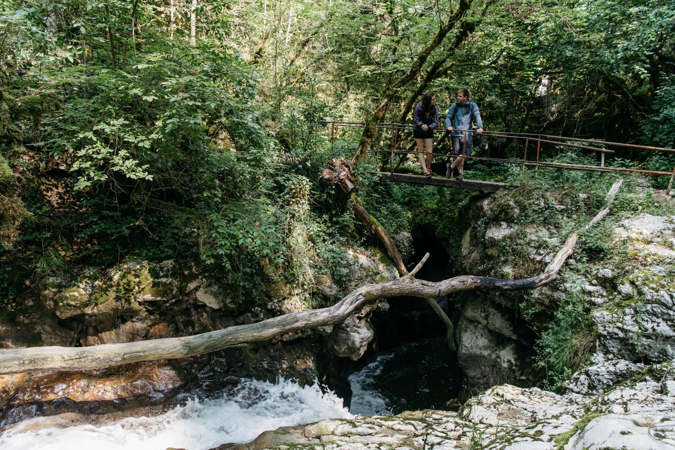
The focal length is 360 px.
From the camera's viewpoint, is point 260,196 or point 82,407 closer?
point 82,407

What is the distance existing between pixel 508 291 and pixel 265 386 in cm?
463

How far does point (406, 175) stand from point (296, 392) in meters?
5.26

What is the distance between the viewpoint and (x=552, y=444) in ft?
8.80

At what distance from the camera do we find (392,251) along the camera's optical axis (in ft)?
27.1

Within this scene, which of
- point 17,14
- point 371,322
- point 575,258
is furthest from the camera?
point 371,322

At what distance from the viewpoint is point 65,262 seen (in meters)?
5.47

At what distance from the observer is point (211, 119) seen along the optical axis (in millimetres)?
5719

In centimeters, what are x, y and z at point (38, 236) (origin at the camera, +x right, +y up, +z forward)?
(-446, -17, 538)

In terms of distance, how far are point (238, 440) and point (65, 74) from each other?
5.46m

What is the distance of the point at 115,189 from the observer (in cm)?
604

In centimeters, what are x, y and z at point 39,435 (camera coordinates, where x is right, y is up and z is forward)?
(-362, -256, 438)

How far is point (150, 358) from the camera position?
437 centimetres

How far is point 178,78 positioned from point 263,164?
2.17 metres

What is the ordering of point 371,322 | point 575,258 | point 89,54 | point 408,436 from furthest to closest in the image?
point 371,322 > point 575,258 > point 89,54 > point 408,436

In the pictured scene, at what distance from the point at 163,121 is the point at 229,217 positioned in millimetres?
1808

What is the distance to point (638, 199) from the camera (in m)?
6.84

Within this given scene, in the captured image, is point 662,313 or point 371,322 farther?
point 371,322

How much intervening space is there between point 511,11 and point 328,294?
32.2 ft

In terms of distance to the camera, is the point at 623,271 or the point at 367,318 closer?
the point at 623,271

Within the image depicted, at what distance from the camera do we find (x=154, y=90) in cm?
484

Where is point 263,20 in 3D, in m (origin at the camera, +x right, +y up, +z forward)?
(-2.20, 6.10, 10.74)

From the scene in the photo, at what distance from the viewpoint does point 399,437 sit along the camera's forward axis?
3.84 m
